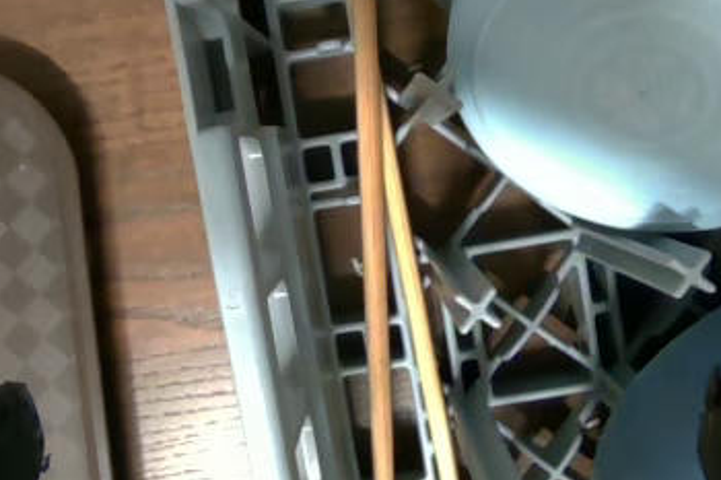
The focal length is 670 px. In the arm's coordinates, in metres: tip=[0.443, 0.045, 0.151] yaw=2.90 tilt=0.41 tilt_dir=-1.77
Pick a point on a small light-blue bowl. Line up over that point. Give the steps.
Small light-blue bowl: pixel (693, 13)
Where the gripper would land: (364, 291)
Error right in the image ≈ 0.070 m
Error up in the image ≈ 0.073 m
Image right, in the arm's axes = (cos(yaw), sin(yaw)) = (cos(2.90), sin(2.90)) = (-0.971, 0.239)
Image up, in the arm's axes = (-sin(yaw), cos(yaw)) = (-0.239, -0.971)
Move = error right × image right + error up × image up = 0.070 × (-0.971, 0.239) + 0.073 × (-0.239, -0.971) = (-0.085, -0.054) m
New position = tip + move = (0.443, 0.045) + (-0.085, -0.054) = (0.358, -0.009) m
Distance to move = √((-0.085)² + (-0.054)²) = 0.101 m
Already lined up (within 0.02 m)? 0.101 ≥ 0.02, so no
